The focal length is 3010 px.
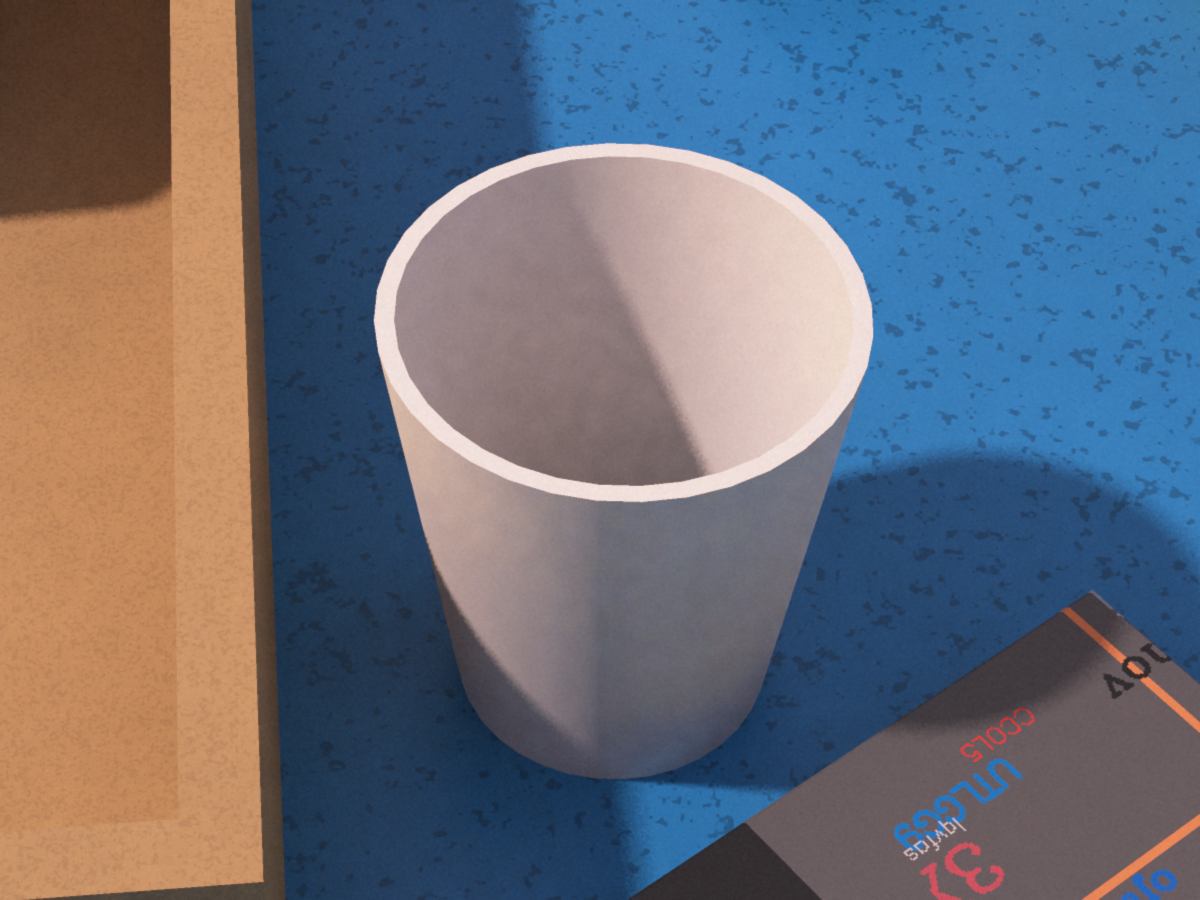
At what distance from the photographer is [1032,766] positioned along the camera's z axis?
47.8cm

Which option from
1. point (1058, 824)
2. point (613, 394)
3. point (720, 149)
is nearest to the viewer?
point (1058, 824)

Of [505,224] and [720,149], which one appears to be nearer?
[505,224]

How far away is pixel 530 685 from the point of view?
485 mm

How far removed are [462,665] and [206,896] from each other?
0.358 feet

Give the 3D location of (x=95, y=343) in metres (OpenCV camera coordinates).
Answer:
(-0.095, -0.020, 0.565)

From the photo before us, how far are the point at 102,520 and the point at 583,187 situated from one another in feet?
0.37

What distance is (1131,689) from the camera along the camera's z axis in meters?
0.49

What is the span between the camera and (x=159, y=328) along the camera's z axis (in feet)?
1.86

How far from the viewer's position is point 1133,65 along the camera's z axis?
62.8 centimetres

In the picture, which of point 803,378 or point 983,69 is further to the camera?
point 983,69

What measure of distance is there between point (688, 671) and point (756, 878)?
3.6 cm

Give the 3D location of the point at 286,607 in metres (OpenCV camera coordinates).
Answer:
(-0.055, 0.028, 0.527)

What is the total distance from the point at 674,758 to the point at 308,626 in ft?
0.23

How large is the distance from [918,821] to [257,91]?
230mm

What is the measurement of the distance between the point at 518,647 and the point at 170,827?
0.281 ft

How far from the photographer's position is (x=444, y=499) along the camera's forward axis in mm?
456

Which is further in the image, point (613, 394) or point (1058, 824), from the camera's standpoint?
point (613, 394)

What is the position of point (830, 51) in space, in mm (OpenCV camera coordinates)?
(48, -83, 629)

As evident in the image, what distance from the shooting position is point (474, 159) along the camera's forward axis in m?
0.60

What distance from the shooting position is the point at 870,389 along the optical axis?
1.853ft

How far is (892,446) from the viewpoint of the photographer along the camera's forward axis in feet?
1.82

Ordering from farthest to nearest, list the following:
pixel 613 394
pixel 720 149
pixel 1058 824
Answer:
1. pixel 720 149
2. pixel 613 394
3. pixel 1058 824
